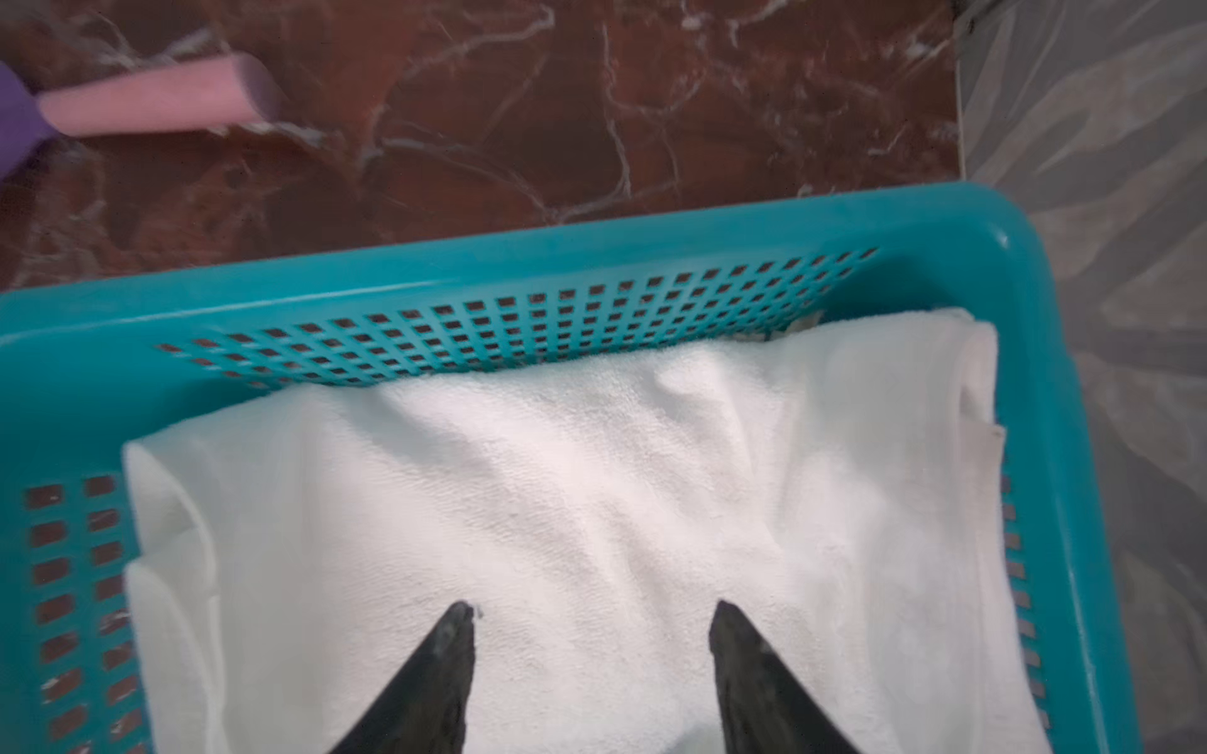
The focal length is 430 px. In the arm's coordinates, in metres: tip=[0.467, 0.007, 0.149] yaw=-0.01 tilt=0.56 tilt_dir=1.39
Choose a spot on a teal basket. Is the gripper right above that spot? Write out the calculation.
Teal basket: at (456, 274)
Where the gripper would land: (561, 518)
Gap right in the image ≈ -0.035 m
Gap up in the image ≈ 0.083 m
Image right, in the arm's axes = (cos(yaw), sin(yaw)) = (cos(-0.01), sin(-0.01)) = (1.000, -0.010)
Image up, in the arm's axes = (-sin(yaw), cos(yaw)) = (0.010, 1.000)
Move = gap right · image right + gap up · image up = -0.035 · (1.000, -0.010) + 0.083 · (0.010, 1.000) = (-0.034, 0.083) m
New position = tip + move = (0.467, 0.007) + (-0.034, 0.083) = (0.433, 0.090) m
Length of the move = √((-0.034)² + 0.083²) = 0.090 m
Lined up (within 0.02 m)? 0.090 ≥ 0.02, so no
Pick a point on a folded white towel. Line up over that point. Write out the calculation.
Folded white towel: at (587, 490)
Where the gripper would land: (561, 518)
Gap right in the image ≈ 0.011 m
Gap up in the image ≈ 0.011 m
Image right, in the arm's axes = (cos(yaw), sin(yaw)) = (cos(-0.01), sin(-0.01)) = (1.000, -0.010)
Image up, in the arm's axes = (-sin(yaw), cos(yaw)) = (0.010, 1.000)
Move = gap right · image right + gap up · image up = 0.011 · (1.000, -0.010) + 0.011 · (0.010, 1.000) = (0.011, 0.011) m
New position = tip + move = (0.467, 0.007) + (0.011, 0.011) = (0.478, 0.018) m
Length of the move = √(0.011² + 0.011²) = 0.016 m
Lined up before the move (within 0.02 m)? 0.016 < 0.02, so yes
